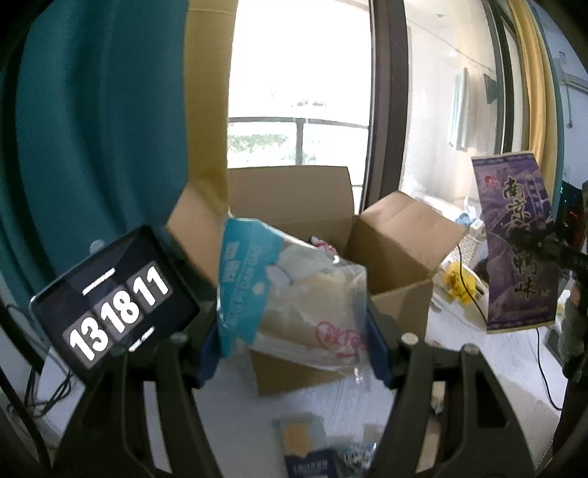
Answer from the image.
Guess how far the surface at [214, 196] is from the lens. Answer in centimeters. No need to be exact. 36 cm.
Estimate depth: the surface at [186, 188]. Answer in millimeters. Close to 277 mm.
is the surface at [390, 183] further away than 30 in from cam No.
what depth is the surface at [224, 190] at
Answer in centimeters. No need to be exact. About 38 cm.
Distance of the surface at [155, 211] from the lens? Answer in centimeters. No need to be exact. The depth is 29 cm.
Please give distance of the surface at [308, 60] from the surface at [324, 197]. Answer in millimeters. I'd say 1877 mm.
